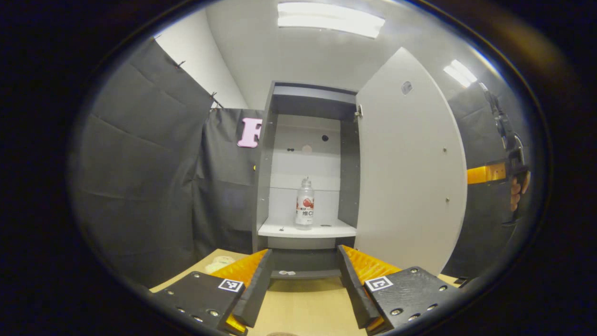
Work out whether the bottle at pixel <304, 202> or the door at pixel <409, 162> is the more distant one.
The bottle.
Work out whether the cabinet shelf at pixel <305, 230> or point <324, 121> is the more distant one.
Point <324, 121>.
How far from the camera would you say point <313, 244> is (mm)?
697mm.
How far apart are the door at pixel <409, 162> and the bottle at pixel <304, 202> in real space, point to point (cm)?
38.4cm.
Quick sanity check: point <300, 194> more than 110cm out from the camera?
No.
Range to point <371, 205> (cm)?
42.4cm.
